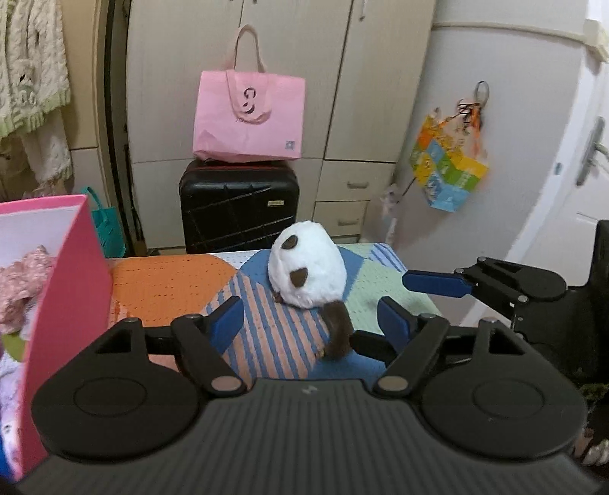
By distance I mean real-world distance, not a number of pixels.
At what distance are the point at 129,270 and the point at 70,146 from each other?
942mm

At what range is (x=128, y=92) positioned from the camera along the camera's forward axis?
66.4 cm

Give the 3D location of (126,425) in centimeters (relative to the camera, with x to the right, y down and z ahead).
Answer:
(-3.8, 4.0, 4.0)

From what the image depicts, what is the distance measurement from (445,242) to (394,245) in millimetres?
330

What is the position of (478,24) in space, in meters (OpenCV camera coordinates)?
(0.567, -0.698, 0.612)

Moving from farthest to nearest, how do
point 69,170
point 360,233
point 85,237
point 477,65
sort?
point 360,233 > point 69,170 > point 477,65 > point 85,237

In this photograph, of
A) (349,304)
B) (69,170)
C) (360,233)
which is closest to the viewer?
(349,304)

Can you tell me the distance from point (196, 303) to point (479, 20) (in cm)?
108.9

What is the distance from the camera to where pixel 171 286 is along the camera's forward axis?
10.62 inches

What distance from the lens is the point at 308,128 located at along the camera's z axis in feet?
3.08

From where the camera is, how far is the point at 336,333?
0.796 ft

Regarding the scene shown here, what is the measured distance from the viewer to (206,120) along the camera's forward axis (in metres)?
0.71

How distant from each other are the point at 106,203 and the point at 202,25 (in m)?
0.77

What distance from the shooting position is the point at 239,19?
2.116ft

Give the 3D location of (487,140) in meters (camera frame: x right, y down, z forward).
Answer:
(0.530, -0.277, 0.682)

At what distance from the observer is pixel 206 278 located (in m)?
0.29

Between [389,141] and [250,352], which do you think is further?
[389,141]

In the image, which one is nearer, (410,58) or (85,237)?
(85,237)

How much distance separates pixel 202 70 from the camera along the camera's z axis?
710 mm

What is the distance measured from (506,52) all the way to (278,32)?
0.69 m

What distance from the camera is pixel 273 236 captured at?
0.87 meters

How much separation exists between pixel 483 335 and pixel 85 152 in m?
1.21
